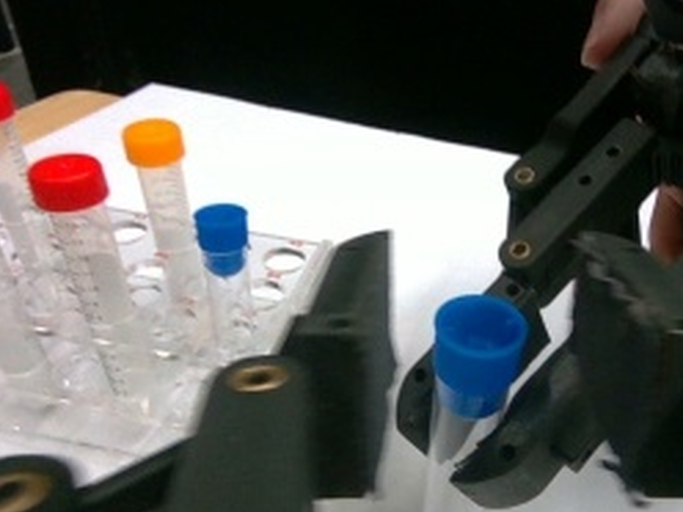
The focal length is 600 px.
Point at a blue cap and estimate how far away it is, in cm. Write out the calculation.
Position in the image: (480, 323)
Edges: (474, 417), (484, 297)
Span in pixels = √((484 - 474)² + (417 - 297)²) = 120 px
Physical span ≈ 2.3 cm
Distance = focal length × physical span / span in pixels = 600 × 2.3 / 120 = 11.5 cm
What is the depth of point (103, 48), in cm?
134.5
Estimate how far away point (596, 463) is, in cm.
26.3
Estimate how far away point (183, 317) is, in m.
0.221
